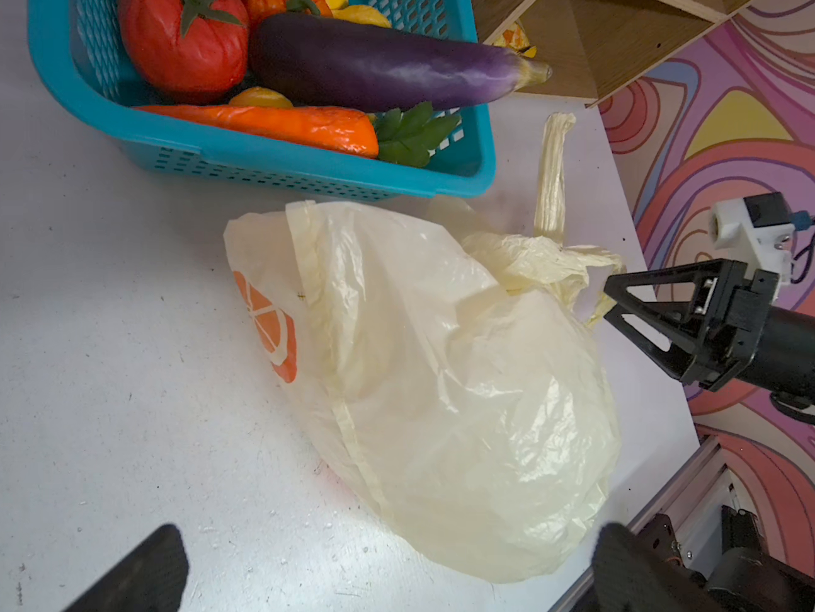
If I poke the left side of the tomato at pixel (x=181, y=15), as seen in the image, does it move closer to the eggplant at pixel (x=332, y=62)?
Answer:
yes
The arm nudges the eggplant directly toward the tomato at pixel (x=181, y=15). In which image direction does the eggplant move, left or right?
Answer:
left
